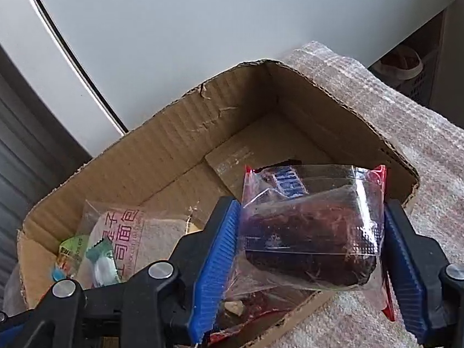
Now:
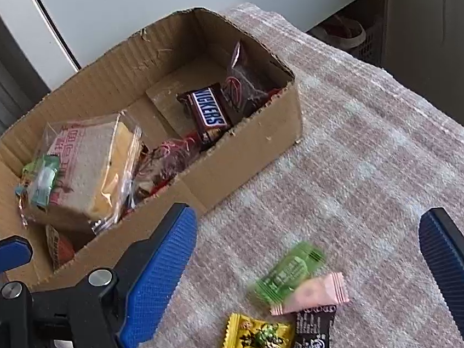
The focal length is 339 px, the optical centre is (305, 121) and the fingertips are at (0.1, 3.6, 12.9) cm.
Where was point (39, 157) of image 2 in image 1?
[80, 235]
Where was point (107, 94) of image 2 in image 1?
[158, 161]
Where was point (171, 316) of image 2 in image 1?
out of view
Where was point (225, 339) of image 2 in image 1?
out of view
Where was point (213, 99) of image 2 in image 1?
[300, 183]
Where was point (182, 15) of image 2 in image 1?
[250, 67]
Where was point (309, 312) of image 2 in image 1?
out of view
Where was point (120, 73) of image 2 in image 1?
[173, 136]
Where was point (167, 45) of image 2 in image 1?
[232, 103]
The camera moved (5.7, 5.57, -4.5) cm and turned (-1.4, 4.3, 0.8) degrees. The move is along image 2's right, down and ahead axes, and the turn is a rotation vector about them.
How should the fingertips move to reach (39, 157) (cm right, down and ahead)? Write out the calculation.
In image 1: (80, 235)
Lens distortion: too large to triangulate
Estimated depth ≈ 21.9 cm
Right of the camera ≈ -22.4 cm
Down from the camera ≈ 3.1 cm
From the fingertips = (right, down, depth) − fingertips = (-22.4, 3.1, 21.9) − (0.1, 3.6, 12.9) = (-22.5, -0.5, 9.0) cm
Between the fingers? no
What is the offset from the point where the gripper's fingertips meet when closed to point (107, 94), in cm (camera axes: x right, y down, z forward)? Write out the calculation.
In image 1: (158, 161)
Lens distortion: too large to triangulate
Estimated depth ≈ 29.3 cm
Right of the camera ≈ -19.5 cm
Down from the camera ≈ -2.6 cm
From the fingertips = (right, down, depth) − fingertips = (-19.5, -2.6, 29.3) − (0.1, 3.6, 12.9) = (-19.6, -6.2, 16.4) cm
Between the fingers? no
